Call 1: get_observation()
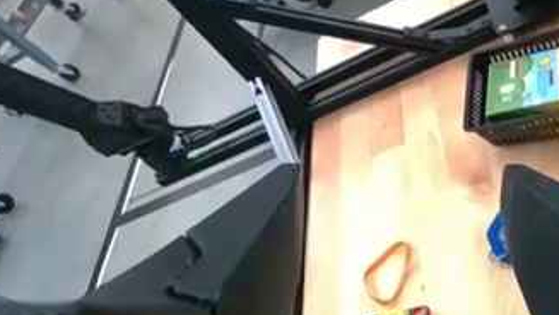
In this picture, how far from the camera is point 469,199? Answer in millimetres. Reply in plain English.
The range from the camera to point 469,199 is 557 millimeters.
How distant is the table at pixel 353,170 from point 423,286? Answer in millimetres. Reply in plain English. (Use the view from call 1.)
The distance separating point 423,286 and the table at pixel 353,170 is roughly 194 millimeters.
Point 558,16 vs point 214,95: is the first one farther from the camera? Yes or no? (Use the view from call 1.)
No
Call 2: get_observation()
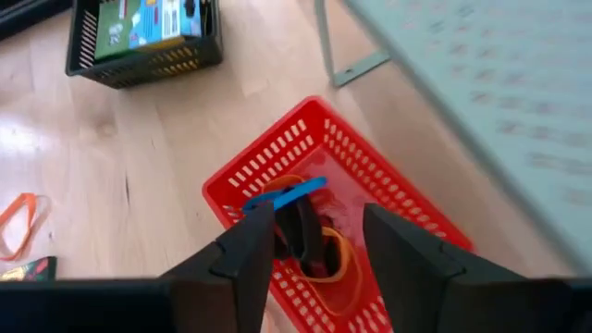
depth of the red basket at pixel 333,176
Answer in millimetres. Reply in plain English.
The red basket at pixel 333,176 sits 261 millimeters from the camera.
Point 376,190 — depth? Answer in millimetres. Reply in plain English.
Looking through the camera, point 376,190 is about 240 millimeters away.
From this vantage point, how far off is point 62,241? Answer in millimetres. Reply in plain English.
The camera is separated from point 62,241 by 291 millimeters.
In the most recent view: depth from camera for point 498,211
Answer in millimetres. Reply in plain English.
Point 498,211 has a depth from the camera of 232 millimeters.
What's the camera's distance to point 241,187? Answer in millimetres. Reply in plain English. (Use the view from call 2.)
The camera is separated from point 241,187 by 243 millimeters.
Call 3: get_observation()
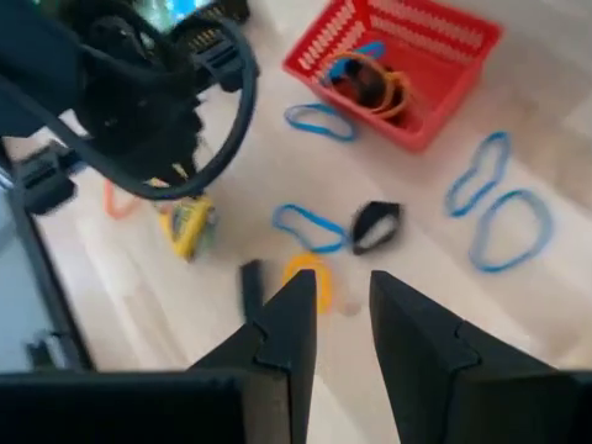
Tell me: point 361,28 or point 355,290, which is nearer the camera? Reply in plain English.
Of point 355,290 and point 361,28, the one nearer the lens is point 355,290.
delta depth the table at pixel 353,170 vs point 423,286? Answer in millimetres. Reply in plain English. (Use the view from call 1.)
The distance from the camera to the table at pixel 353,170 minus the distance to point 423,286 comes out to 153 millimeters.
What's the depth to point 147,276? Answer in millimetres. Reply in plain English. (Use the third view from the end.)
The estimated depth of point 147,276 from the camera is 68 millimeters.
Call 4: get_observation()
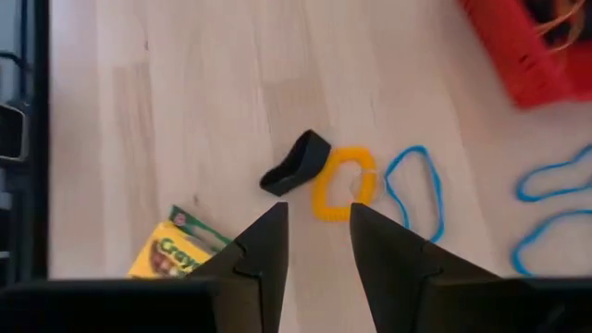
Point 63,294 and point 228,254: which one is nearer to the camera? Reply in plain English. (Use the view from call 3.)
From the camera's viewpoint, the closer of point 63,294 and point 228,254 is point 228,254.
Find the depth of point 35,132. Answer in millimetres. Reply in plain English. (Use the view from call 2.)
Point 35,132 has a depth from the camera of 342 millimeters.
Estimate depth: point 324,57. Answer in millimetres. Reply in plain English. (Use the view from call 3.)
By my estimate, point 324,57 is 383 millimeters from the camera.
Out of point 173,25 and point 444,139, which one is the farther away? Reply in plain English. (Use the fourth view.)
Of point 173,25 and point 444,139, the more distant from the viewpoint is point 173,25.
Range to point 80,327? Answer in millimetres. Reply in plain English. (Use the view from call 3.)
The camera depth at point 80,327 is 435 millimeters.
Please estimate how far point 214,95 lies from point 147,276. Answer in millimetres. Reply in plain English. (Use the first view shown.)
Point 147,276 lies at a distance from point 214,95 of about 2792 millimeters.
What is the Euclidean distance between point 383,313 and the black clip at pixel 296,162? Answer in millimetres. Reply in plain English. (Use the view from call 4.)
Between point 383,313 and the black clip at pixel 296,162, the distance is 150 millimeters.
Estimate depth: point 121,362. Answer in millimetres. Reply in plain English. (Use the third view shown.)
Point 121,362 has a depth from the camera of 400 millimeters.
